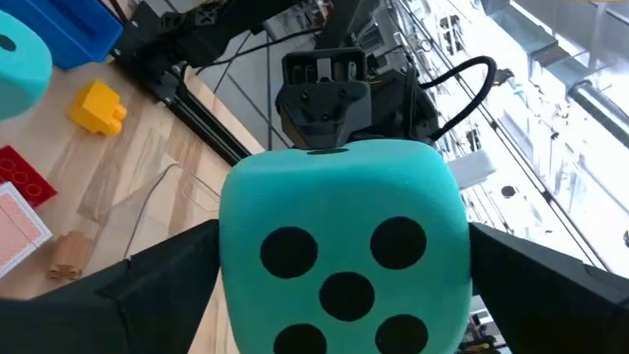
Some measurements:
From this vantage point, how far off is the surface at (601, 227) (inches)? roughly 141.1 in
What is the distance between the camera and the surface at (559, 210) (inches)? roughly 151.3 in
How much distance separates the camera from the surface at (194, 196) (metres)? roughly 0.592 m
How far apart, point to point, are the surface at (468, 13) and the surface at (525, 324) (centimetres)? roughly 525.1 cm
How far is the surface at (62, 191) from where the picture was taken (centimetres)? roughly 37.8 cm
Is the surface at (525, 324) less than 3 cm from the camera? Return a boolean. false
